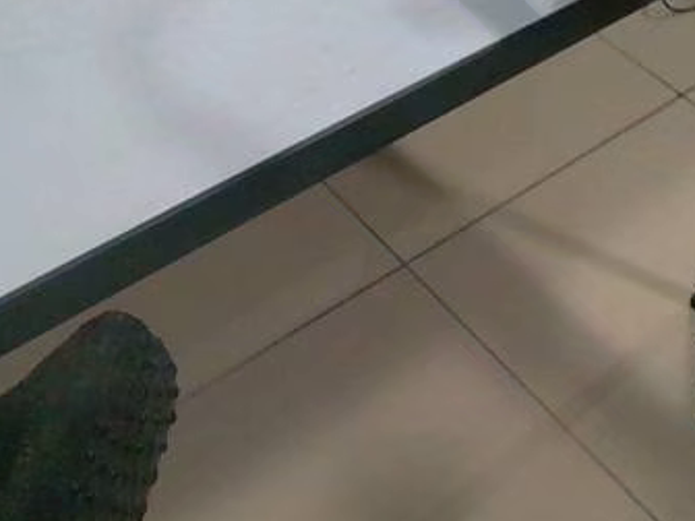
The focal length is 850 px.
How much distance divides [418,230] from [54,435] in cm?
94.3

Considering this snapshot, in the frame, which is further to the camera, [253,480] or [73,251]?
[253,480]

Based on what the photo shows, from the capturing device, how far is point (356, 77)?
19.3cm

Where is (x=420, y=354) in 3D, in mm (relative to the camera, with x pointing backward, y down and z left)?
(-919, 104, -81)

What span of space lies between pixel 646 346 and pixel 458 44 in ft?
2.647

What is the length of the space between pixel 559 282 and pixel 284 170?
0.836 metres

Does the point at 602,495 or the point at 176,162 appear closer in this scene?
the point at 176,162

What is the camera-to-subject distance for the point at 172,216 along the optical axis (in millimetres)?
167

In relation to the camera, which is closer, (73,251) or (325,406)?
(73,251)

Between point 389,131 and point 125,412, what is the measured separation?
0.399ft

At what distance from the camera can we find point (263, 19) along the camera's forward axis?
203 millimetres

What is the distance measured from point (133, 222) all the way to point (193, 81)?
41 mm

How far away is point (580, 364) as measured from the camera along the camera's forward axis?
3.016 feet

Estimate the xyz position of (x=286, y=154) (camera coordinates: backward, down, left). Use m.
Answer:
(-0.178, -0.022, 0.013)

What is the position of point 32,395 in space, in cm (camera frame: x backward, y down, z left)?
(-7.9, 1.3, 3.0)

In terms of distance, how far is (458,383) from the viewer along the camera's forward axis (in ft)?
2.963

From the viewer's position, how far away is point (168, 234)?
16.8 centimetres

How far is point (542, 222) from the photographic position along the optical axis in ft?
3.342

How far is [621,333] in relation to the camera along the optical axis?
940 millimetres

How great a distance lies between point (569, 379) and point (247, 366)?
35.2 centimetres

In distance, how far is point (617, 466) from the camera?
0.864 meters
